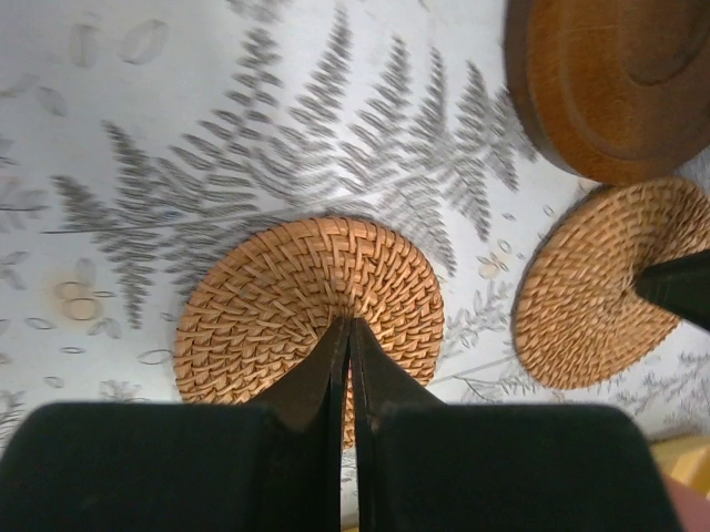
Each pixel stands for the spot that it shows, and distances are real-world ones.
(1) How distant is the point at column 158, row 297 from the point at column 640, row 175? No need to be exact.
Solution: approximately 18 cm
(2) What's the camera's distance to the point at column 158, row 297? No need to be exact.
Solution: approximately 13 cm
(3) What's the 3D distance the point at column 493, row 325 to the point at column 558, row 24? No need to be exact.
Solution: approximately 11 cm
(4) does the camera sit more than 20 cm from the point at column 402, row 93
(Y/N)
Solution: N
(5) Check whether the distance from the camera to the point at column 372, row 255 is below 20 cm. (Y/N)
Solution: Y
